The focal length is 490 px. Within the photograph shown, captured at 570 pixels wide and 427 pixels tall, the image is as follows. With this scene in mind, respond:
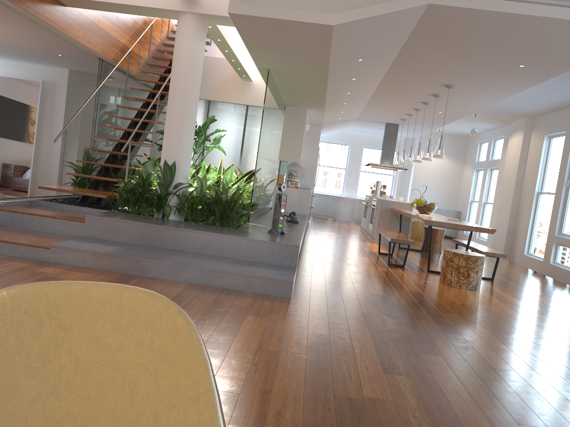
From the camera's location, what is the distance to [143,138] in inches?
271

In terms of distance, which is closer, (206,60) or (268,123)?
(268,123)

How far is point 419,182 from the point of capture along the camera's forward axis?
13.3m

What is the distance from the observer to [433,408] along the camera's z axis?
2340 mm

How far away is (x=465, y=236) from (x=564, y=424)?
1042 cm

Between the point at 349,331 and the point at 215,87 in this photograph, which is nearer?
the point at 349,331

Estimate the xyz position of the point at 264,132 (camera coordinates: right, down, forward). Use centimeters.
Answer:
(-27, -104, 634)

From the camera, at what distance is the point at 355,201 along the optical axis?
45.8 feet

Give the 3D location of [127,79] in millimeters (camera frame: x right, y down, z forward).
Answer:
(-2496, -2125, 7834)

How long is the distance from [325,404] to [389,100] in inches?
276

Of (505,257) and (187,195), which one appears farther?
(505,257)

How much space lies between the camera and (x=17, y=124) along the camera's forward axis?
8610mm

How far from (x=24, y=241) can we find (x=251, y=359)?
8.94ft

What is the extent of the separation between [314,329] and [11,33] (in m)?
5.73

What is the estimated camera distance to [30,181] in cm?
864

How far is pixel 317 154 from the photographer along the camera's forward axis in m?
11.4

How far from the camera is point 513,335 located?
3888 millimetres

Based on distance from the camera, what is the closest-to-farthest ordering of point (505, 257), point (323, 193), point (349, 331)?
point (349, 331), point (505, 257), point (323, 193)

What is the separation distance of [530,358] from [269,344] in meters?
1.82

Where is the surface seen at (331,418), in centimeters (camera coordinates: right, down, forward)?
(20, 87, 210)

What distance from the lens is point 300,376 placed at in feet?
8.20

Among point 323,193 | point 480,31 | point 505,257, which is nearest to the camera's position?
point 480,31

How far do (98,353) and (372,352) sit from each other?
7.81 feet
